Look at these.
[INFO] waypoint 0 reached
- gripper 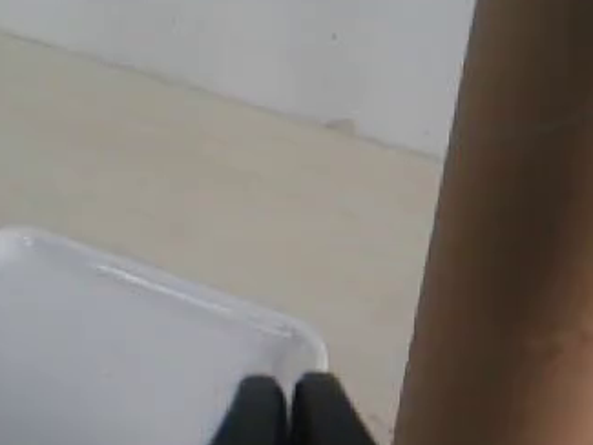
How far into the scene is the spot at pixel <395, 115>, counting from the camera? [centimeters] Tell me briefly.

About 58.7 centimeters from the camera.

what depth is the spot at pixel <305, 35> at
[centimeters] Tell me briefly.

Looks like 58.1 centimeters.

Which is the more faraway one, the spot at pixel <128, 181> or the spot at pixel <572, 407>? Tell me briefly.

Farther: the spot at pixel <128, 181>

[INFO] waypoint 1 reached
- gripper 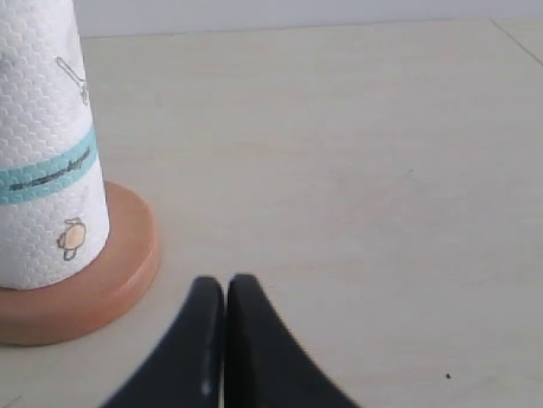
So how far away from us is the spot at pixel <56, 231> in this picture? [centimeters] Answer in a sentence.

The depth is 29.5 centimeters.

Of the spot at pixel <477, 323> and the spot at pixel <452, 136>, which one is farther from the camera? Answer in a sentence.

The spot at pixel <452, 136> is further away.

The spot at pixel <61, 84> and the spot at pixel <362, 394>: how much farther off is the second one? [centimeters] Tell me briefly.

Looks like 5.4 centimeters.

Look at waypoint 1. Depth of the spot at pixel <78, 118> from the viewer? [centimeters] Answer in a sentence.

Its depth is about 27.0 centimeters.

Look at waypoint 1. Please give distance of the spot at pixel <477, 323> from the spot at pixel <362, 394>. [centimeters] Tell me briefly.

roughly 8.3 centimeters

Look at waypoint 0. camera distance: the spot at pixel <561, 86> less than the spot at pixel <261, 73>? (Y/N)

Y

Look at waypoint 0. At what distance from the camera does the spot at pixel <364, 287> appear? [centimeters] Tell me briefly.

Somewhere near 47.2 centimeters.

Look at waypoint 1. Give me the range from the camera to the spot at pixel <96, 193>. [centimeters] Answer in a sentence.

Its depth is about 31.1 centimeters.

